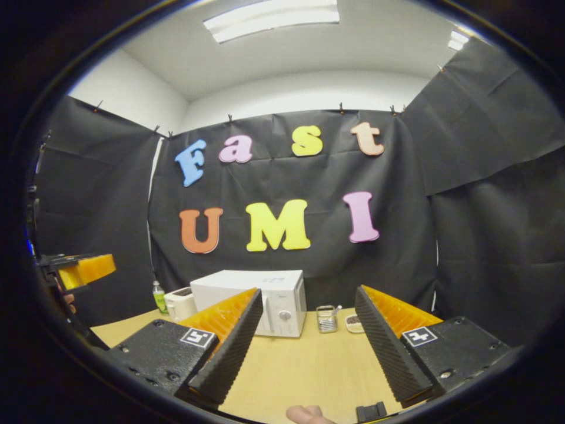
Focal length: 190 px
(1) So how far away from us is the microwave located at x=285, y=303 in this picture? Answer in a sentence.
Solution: The microwave located at x=285, y=303 has a depth from the camera of 562 mm.
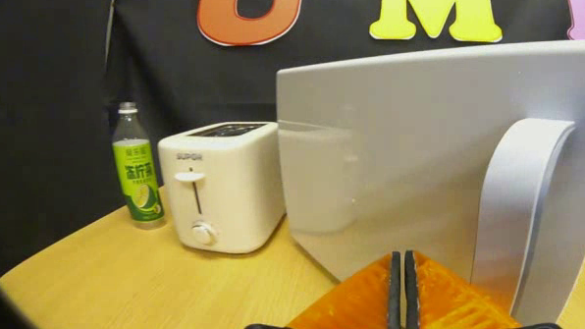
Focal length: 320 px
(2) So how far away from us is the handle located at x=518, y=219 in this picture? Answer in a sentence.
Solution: The handle located at x=518, y=219 has a depth from the camera of 91 mm.
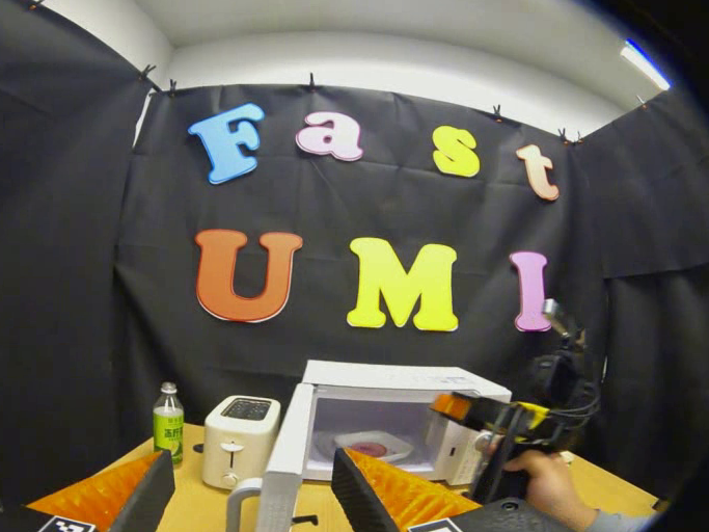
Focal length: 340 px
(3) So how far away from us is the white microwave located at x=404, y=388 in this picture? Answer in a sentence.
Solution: The white microwave located at x=404, y=388 has a depth from the camera of 537 mm.
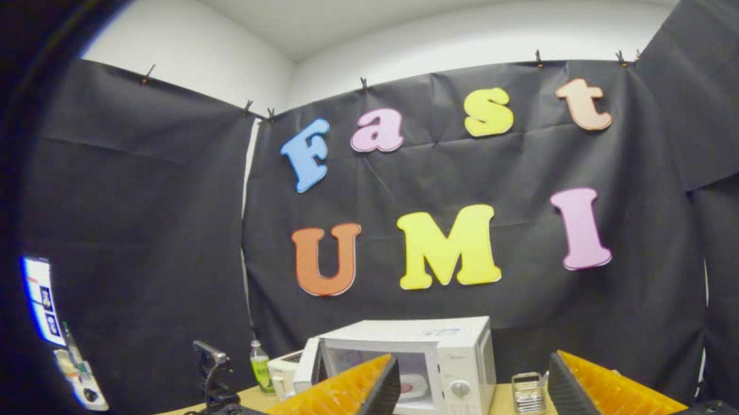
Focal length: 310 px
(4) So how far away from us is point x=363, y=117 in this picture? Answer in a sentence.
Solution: Point x=363, y=117 has a depth from the camera of 1286 mm.
